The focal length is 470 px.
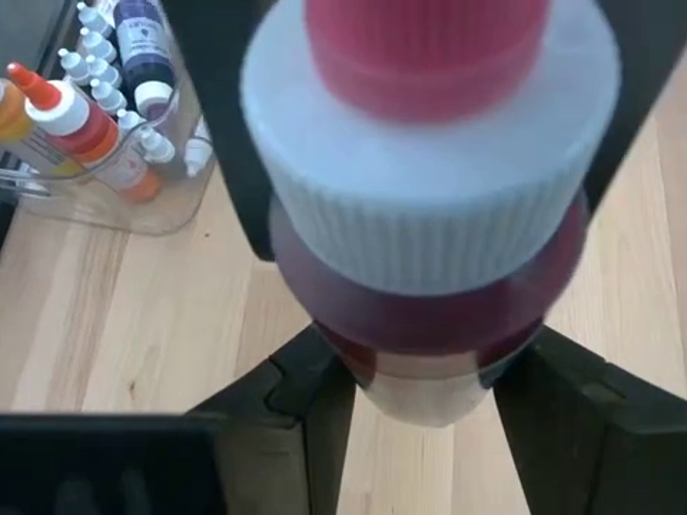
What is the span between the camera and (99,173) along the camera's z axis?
301 mm

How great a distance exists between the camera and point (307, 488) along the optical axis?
0.216 ft

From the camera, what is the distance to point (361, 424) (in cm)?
28.2

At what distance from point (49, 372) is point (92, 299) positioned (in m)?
0.053

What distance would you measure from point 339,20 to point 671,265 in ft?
1.106

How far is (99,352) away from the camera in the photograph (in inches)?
12.45

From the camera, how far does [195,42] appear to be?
0.051 metres

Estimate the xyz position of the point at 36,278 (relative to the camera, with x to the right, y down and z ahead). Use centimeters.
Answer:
(-21.5, 1.5, 34.0)

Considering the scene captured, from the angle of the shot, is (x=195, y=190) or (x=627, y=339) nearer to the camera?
(x=627, y=339)

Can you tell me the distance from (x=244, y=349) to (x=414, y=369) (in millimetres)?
259

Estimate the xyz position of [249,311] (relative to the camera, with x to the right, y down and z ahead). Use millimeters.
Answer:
(-62, 36, 314)

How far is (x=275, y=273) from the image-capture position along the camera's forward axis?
0.321 m

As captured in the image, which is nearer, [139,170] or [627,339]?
[627,339]

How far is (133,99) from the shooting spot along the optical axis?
0.345m

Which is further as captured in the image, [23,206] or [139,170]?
[23,206]

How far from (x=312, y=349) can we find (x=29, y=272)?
338mm

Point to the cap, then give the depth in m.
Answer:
[411,215], 0.038 m

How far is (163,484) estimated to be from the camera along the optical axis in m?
0.037
